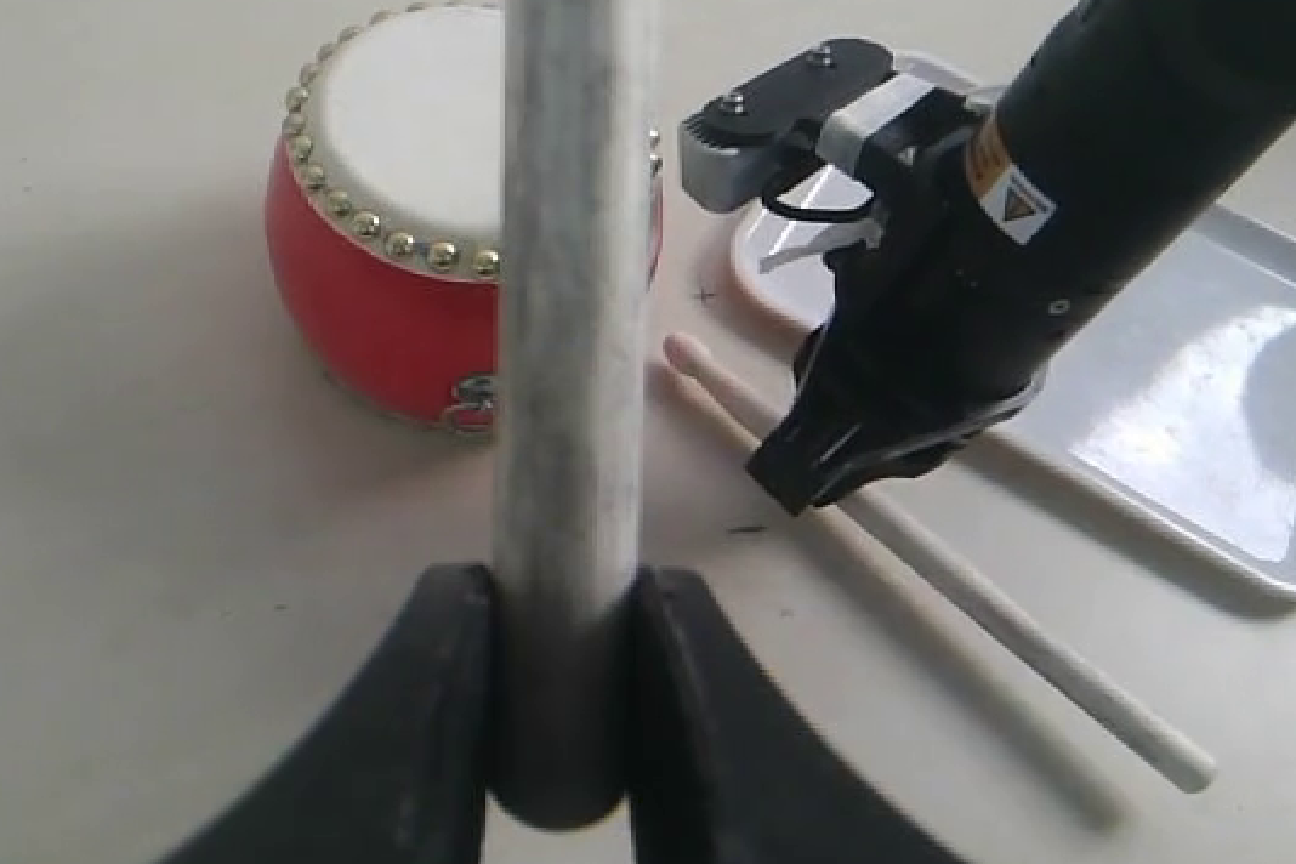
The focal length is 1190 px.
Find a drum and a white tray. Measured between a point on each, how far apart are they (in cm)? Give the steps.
Drum: pixel (384, 173), depth ≈ 36.2 cm
White tray: pixel (1188, 408), depth ≈ 49.0 cm
Offset in the image plane ≈ 31.8 cm
Depth offset = 49.0 − 36.2 = 12.8 cm
Straight-line distance = √(offset in the image plane² + depth offset²) = √(31.8² + 12.8²) = 34.3 cm
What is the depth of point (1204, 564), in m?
0.447
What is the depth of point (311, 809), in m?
0.074
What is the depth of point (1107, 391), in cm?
48.9
